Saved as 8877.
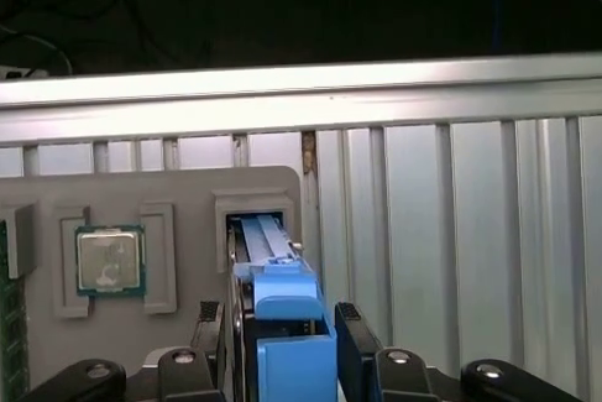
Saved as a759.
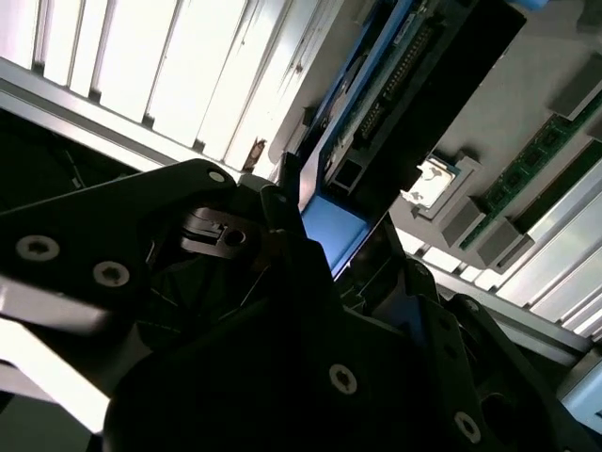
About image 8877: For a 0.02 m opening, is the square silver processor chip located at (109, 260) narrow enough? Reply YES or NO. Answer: NO.
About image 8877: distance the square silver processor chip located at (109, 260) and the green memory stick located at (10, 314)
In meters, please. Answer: 0.057 m.
